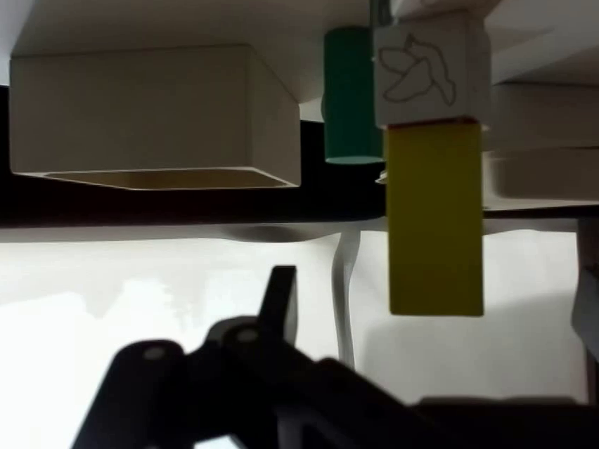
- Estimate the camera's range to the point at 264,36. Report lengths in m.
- around 0.256 metres
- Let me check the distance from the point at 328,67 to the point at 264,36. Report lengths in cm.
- around 3.6 centimetres
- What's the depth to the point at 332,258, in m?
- around 1.366 metres
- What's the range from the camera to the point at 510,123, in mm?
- around 316 millimetres
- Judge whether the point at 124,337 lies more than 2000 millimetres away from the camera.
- nope
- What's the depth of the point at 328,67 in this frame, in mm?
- around 247 millimetres
